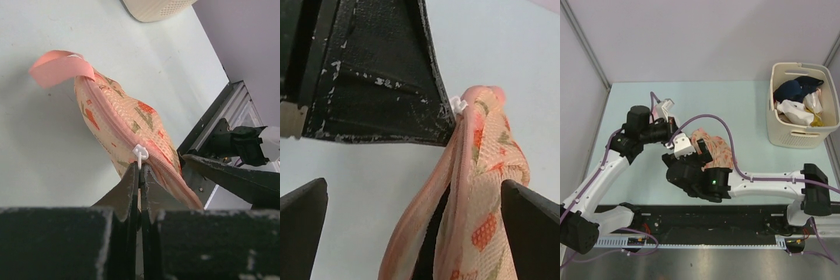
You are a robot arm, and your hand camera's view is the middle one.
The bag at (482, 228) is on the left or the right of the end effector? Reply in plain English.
In the photo, the bag at (482, 228) is found to the right of the gripper.
